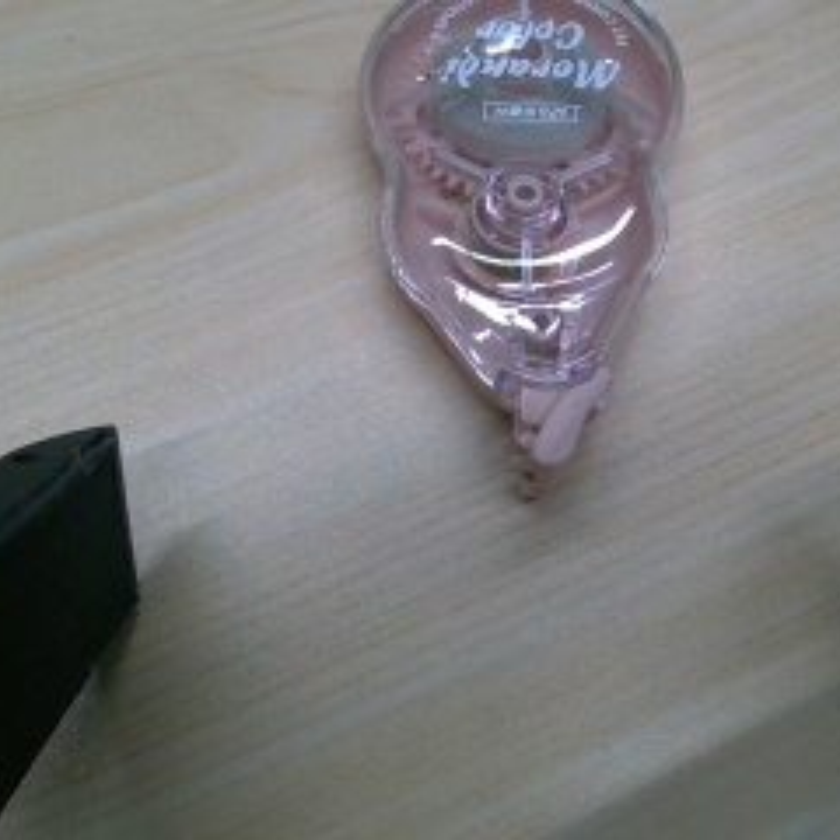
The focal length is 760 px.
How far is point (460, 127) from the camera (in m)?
0.117
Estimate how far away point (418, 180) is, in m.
0.116
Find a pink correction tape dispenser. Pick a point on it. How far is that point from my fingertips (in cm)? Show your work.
Where the fingertips would meet: pixel (495, 471), depth ≈ 11.4 cm
Pink correction tape dispenser: pixel (519, 92), depth ≈ 11.8 cm
Ahead = object depth - fingertip depth = 11.8 - 11.4 = 0.4 cm
Right of the fingertips ≈ 0.4 cm
Down from the fingertips ≈ -5.9 cm
Total distance = √(ahead² + right² + down²) = √(0.4² + 0.4² + (-5.9)²) = 5.9 cm
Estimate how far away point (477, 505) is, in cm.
10.3
